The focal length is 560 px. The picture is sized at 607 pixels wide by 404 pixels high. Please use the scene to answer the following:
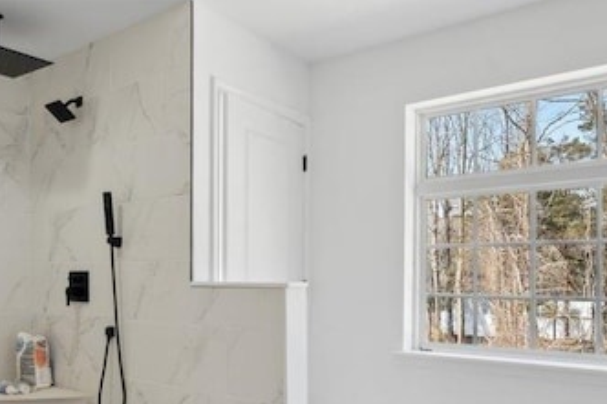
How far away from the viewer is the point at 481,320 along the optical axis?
3.08m

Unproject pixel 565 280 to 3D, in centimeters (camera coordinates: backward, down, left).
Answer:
(-288, 40, -128)

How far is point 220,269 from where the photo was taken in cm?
282

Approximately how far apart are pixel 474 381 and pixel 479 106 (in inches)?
57.6

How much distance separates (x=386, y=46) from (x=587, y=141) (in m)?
1.20

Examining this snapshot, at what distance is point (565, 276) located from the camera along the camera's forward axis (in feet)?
9.47

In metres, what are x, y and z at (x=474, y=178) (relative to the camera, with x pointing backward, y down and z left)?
(-3.15, -0.12, -0.91)

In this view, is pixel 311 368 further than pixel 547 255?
Yes

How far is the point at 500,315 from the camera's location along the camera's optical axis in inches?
120

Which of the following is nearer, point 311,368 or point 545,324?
point 545,324

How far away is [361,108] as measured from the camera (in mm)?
3479

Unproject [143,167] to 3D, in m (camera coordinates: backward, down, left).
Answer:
(-2.90, -0.17, 0.83)

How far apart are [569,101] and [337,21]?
1.24 metres

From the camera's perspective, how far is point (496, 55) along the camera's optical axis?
10.1 ft

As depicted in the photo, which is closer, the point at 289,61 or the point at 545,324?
the point at 545,324

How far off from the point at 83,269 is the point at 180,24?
142 cm

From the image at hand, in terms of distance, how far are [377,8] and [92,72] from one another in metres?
1.59

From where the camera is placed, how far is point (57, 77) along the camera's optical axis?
338 centimetres

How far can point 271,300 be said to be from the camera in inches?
95.2

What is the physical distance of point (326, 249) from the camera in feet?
11.4

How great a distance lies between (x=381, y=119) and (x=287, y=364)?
1643 mm
